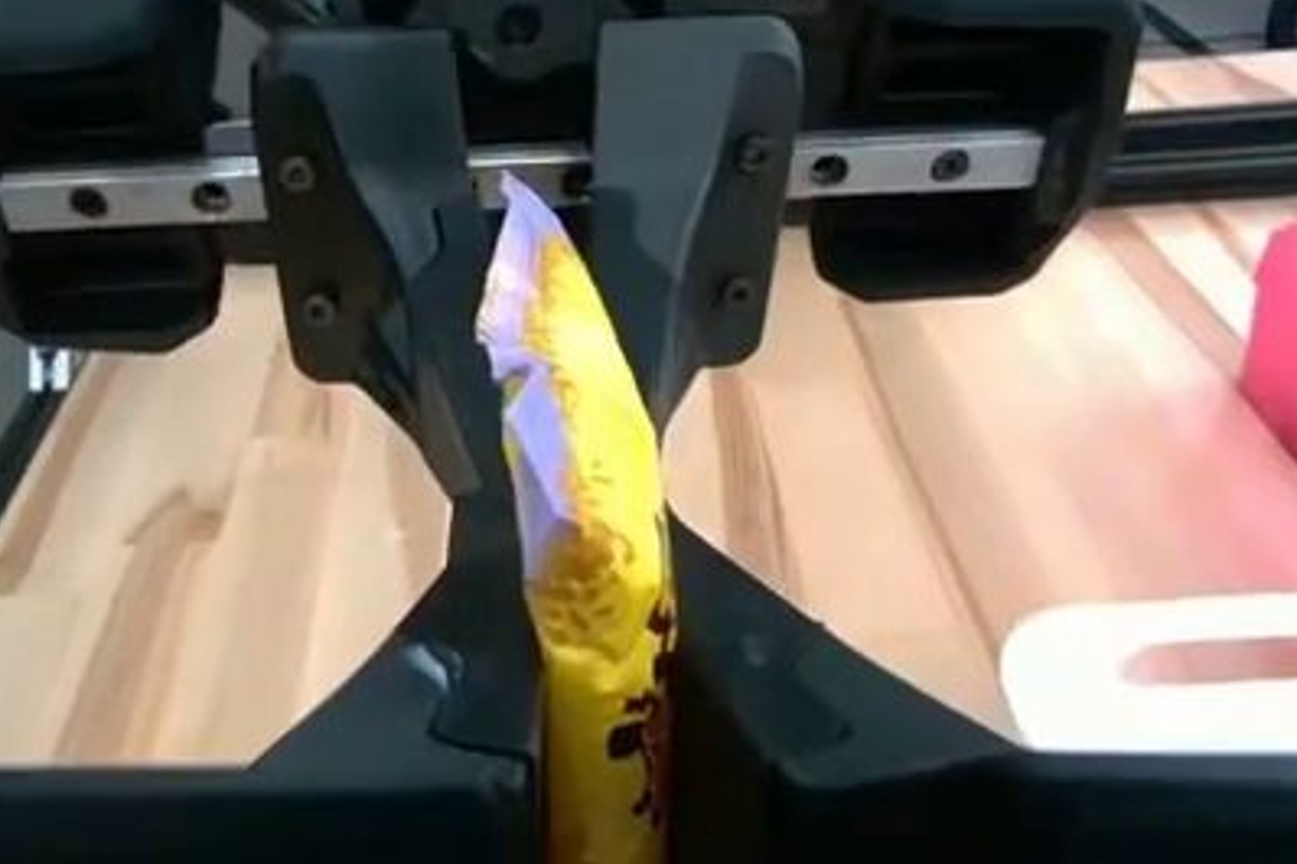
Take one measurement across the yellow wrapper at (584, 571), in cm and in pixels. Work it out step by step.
True size ≈ 1.0 cm
Opposite edges: (524, 579), (667, 561)
Apparent size = sqrt((667 - 524)^2 + (579 - 561)^2) = 144 px
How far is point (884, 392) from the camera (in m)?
0.459
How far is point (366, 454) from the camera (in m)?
0.454
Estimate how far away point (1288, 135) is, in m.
0.588
